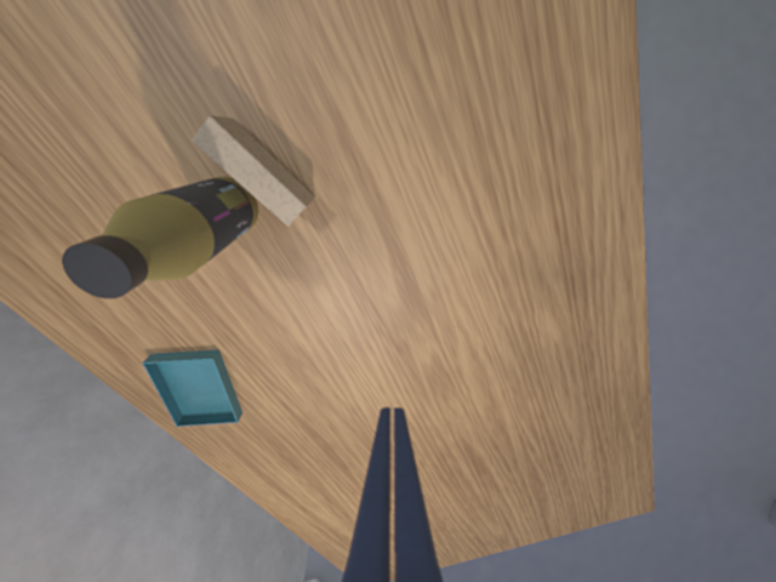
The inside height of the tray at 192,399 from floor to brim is 15 mm.
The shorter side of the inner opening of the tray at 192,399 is 77 mm.
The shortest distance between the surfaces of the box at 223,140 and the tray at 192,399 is 199 mm.
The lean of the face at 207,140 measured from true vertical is 90 degrees.
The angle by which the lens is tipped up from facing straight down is 28 degrees.
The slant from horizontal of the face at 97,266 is 0 degrees.
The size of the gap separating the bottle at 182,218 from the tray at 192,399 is 151 mm.
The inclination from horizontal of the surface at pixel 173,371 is 0 degrees.
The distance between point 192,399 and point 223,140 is 337 mm.
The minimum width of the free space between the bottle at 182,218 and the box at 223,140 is 14 mm.
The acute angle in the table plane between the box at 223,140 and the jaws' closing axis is 47 degrees.
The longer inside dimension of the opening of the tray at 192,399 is 106 mm.
